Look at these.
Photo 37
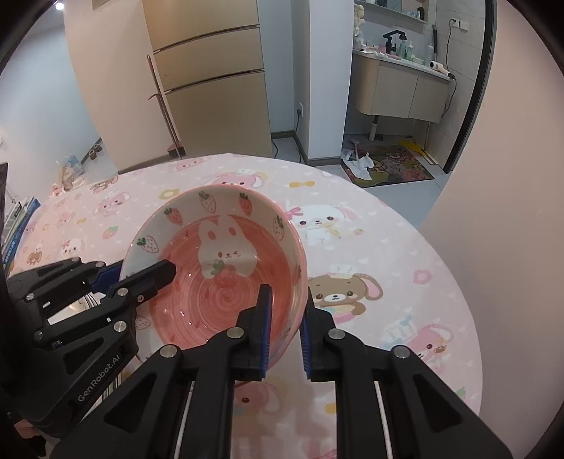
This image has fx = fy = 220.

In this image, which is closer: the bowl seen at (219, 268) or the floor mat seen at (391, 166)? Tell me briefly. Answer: The bowl, I think.
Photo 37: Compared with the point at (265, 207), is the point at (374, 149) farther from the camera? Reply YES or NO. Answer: YES.
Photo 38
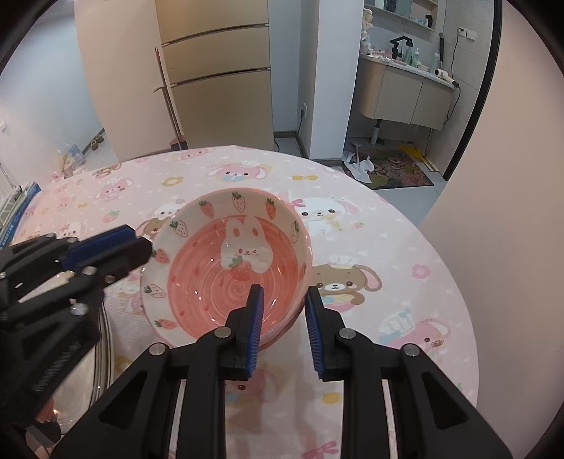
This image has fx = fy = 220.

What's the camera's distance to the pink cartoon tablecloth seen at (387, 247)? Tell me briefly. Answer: Close to 22.6 centimetres.
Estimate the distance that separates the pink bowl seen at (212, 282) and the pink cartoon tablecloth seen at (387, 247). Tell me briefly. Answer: Approximately 19.0 centimetres.
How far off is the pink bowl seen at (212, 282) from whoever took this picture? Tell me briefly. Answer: I'd estimate 17.5 centimetres.
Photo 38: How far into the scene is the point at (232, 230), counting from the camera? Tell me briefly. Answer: I'd say 18.1 centimetres.
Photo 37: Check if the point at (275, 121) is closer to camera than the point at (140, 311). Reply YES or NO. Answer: NO.
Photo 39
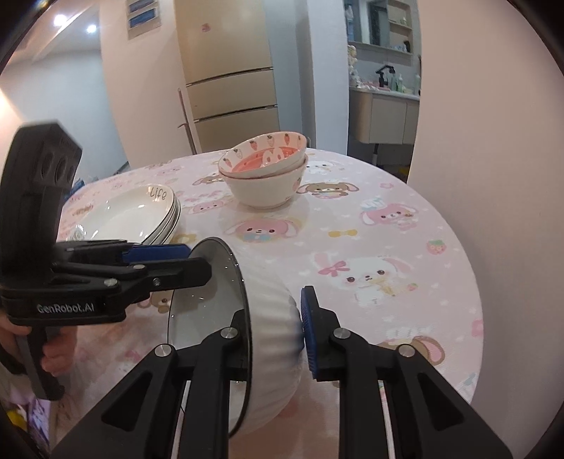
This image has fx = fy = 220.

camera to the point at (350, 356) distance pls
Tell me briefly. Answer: About 6.6 centimetres from the camera.
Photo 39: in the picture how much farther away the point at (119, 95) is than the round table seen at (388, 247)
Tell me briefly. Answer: By about 97.7 centimetres.
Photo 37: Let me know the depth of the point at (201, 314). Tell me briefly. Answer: 14.9 centimetres from the camera.
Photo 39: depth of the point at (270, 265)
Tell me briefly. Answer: Somewhere near 22.2 centimetres.
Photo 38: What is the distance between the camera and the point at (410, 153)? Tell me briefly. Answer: 167.9 centimetres from the camera.
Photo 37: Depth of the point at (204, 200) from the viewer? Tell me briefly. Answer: Close to 13.9 centimetres.
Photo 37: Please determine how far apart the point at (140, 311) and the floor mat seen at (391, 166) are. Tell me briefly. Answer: ~175.8 centimetres
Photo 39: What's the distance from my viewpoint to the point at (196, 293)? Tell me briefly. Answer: Roughly 14.8 centimetres from the viewpoint.
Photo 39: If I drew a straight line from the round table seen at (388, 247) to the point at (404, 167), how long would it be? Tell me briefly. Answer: About 227.7 centimetres.
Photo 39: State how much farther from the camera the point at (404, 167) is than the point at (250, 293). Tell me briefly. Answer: Just about 191.3 centimetres.
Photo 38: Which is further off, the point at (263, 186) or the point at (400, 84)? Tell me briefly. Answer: The point at (400, 84) lies farther out.
